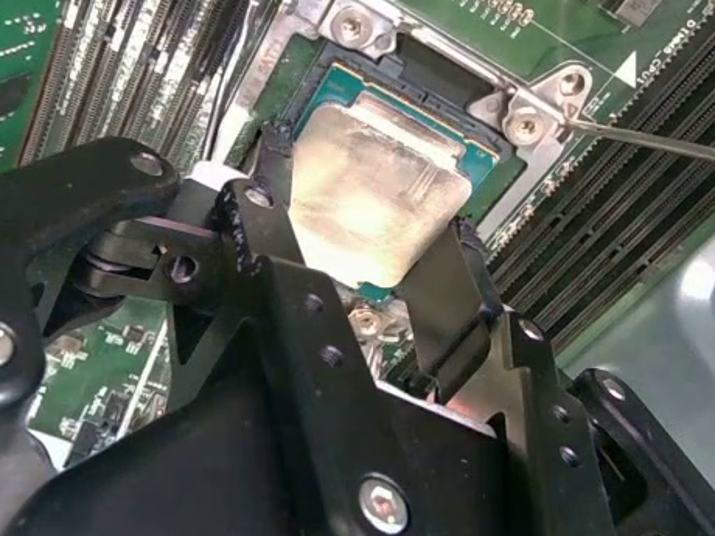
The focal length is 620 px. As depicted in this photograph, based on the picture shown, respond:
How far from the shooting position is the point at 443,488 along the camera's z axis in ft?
0.259

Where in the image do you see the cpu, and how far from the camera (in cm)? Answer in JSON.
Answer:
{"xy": [378, 198], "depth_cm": 14.5}

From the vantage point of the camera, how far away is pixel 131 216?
0.309 feet

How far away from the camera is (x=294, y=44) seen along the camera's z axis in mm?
132

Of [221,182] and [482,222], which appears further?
[482,222]

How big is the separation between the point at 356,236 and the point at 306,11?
0.053 metres

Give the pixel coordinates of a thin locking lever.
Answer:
(697, 149)

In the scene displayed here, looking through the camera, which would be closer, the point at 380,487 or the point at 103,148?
the point at 380,487

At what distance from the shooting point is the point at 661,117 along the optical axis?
0.482ft

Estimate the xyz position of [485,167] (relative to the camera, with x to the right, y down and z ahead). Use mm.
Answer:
(30, -24, 148)

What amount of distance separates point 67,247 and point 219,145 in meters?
0.070

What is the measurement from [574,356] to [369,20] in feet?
0.400

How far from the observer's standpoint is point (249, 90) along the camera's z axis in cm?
13.8

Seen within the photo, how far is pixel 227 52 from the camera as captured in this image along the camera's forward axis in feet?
0.436

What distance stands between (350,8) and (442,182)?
0.044 metres

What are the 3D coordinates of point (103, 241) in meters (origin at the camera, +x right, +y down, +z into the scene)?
(-0.040, -0.004, 0.095)

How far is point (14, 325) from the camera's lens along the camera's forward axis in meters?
0.062

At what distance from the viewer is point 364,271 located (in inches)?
6.22

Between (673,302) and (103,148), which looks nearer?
(103,148)
